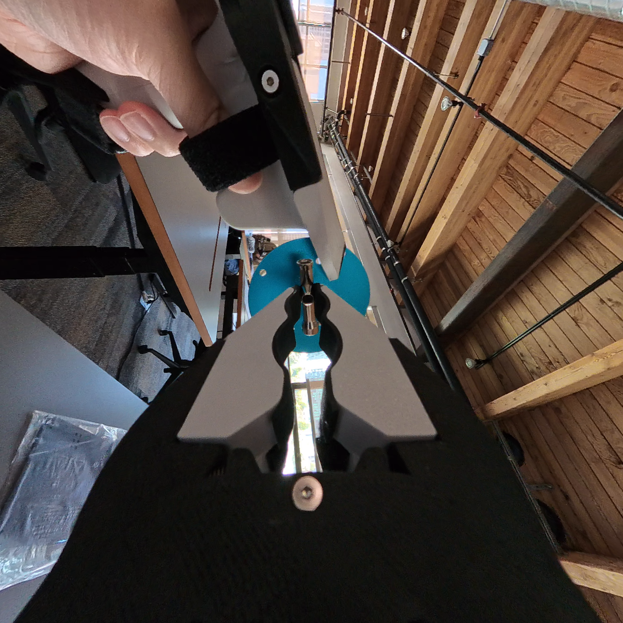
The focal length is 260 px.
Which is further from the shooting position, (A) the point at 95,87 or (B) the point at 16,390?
(B) the point at 16,390

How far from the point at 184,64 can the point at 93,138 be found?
74mm

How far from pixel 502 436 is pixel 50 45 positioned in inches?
142.03

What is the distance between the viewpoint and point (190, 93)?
97 millimetres

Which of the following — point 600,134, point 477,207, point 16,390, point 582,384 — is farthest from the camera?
point 477,207

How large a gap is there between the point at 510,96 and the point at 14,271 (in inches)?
138.03

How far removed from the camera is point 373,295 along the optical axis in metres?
4.799

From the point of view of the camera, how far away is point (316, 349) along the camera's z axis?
0.180 meters

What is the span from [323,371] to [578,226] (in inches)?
130.51

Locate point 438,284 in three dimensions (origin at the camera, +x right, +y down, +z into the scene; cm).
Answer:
(192.4, -41.4, 394.9)

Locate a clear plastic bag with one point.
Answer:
(50, 489)

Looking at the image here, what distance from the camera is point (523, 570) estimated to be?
0.042 metres

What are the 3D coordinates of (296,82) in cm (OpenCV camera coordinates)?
(-0.5, -7.8, 9.0)

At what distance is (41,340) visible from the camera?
332 millimetres

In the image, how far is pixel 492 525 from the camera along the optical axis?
4.7 centimetres

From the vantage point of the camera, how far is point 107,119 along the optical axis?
11.7 centimetres

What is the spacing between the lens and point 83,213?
4.641 ft

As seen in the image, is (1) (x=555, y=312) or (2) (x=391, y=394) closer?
(2) (x=391, y=394)
